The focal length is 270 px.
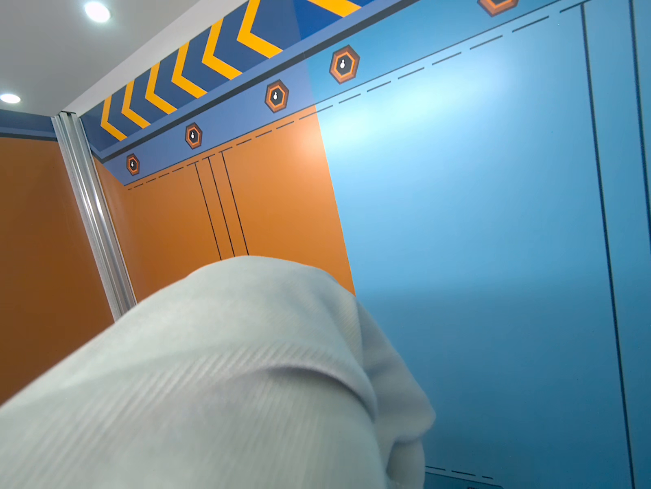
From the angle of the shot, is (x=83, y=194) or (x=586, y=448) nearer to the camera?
(x=586, y=448)

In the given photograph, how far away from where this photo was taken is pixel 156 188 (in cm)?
59.9

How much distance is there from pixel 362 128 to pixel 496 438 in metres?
0.48

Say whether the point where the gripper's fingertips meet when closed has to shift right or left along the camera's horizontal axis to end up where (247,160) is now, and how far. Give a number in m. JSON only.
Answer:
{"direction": "left", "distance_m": 0.140}

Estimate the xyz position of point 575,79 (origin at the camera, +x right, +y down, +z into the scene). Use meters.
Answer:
(0.283, -0.175, 0.316)

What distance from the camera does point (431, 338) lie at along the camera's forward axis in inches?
17.34

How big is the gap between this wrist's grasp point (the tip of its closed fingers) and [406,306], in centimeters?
37.6

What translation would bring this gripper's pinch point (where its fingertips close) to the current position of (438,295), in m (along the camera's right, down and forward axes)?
(0.174, 0.023, 0.327)

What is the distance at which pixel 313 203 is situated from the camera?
1.528 ft

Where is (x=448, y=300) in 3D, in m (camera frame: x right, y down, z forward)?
(0.184, 0.078, 0.419)

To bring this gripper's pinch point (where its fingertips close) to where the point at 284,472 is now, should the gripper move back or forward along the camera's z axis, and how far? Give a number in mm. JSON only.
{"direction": "back", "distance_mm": 37}

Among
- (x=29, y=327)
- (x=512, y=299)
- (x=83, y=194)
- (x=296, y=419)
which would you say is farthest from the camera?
(x=83, y=194)

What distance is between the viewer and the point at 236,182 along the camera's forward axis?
0.52 meters

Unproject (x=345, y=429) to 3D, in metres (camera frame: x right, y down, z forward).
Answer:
(0.005, 0.043, 0.069)

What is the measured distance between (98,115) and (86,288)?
387 millimetres

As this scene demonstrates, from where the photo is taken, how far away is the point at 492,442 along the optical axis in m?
0.44

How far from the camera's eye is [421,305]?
436mm

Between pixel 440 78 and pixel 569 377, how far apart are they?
0.41 meters

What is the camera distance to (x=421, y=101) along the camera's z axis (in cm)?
37.4

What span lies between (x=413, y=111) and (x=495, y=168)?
0.13 metres

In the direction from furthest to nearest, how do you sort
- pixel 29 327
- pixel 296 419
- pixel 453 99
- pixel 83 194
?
pixel 83 194 > pixel 29 327 > pixel 453 99 > pixel 296 419

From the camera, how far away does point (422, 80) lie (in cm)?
36.8

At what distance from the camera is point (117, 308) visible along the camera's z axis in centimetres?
68.3

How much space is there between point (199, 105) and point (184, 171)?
0.13m

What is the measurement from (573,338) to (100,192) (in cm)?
96.5

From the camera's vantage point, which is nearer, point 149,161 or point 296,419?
point 296,419

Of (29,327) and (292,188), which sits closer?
(292,188)
